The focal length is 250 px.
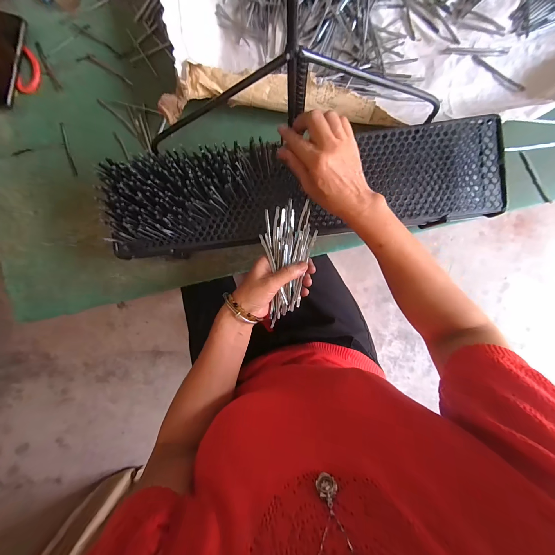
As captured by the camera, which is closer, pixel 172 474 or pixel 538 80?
pixel 172 474

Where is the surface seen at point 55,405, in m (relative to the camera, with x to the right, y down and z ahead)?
(-1.069, 0.618, 1.210)

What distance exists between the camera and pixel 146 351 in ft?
3.744

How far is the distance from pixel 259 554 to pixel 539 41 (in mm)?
796

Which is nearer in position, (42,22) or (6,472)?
(42,22)

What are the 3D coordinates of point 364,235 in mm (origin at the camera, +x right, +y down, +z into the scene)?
(110, -53, 317)

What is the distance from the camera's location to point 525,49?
432mm

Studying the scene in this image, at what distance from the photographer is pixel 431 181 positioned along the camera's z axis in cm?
38.3

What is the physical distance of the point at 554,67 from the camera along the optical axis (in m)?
0.419

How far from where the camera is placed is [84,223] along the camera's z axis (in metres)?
0.488

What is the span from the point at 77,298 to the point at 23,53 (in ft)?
1.542

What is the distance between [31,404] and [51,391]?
10.1cm

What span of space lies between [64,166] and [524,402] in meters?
0.744

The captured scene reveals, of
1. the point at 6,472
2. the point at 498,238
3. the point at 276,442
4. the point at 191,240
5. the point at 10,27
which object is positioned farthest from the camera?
the point at 6,472

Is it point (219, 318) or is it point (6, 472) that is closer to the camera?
point (219, 318)

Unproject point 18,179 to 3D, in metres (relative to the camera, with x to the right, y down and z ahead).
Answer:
(-0.508, -0.193, 0.494)

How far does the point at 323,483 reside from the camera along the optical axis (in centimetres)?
20.7

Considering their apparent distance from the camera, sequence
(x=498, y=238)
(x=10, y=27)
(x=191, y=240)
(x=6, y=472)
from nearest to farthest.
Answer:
1. (x=191, y=240)
2. (x=10, y=27)
3. (x=498, y=238)
4. (x=6, y=472)

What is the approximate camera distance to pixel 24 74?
0.480m

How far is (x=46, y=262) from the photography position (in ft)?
1.650

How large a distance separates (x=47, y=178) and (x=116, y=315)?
78.6 cm

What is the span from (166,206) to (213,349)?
8.32 inches

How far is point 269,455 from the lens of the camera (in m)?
0.239
